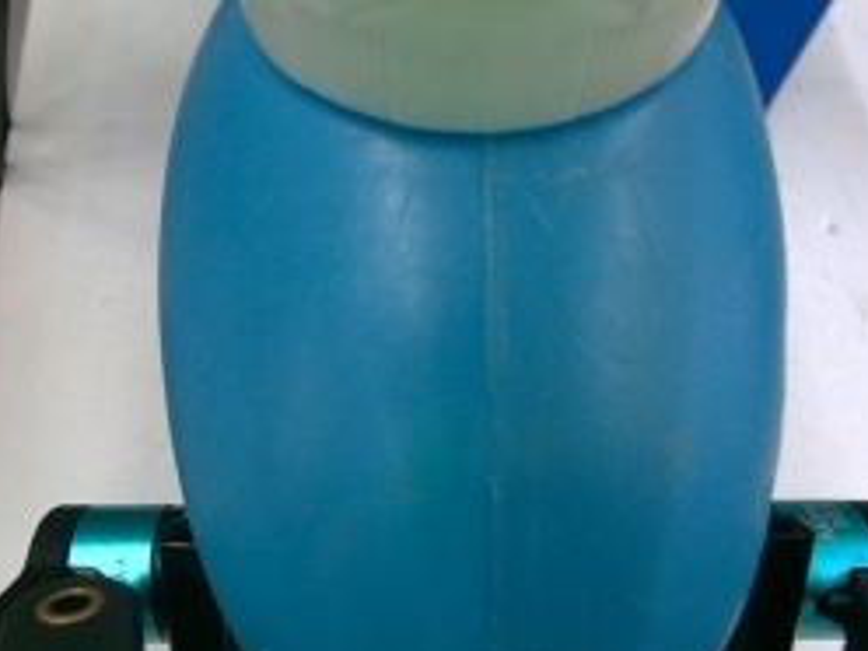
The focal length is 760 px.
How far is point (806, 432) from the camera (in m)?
0.322
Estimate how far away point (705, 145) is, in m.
0.047
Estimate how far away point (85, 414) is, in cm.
33.7
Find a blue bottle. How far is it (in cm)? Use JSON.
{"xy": [470, 309], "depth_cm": 4.6}
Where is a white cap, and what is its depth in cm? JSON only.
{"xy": [446, 64], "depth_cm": 4.1}
